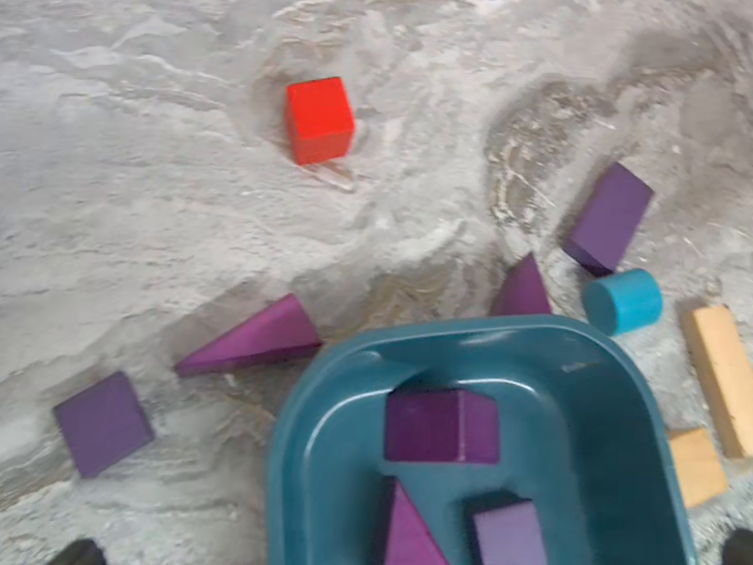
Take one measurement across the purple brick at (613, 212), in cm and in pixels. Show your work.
True size ≈ 6.1 cm
Edge pixels: (584, 267), (634, 175)
Size in pixels = √((634 - 584)² + (267 - 175)²) = 105 px
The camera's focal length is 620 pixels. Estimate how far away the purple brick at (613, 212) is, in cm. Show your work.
Depth = focal length × true size / size in pixels = 620 × 6.1 / 105 = 36.0 cm
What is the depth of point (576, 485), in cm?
30.1
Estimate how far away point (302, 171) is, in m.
0.323
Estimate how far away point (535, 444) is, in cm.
30.3
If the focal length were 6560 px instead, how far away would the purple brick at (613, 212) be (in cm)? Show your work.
Depth = focal length × true size / size in pixels = 6560 × 6.1 / 105 = 381.1 cm
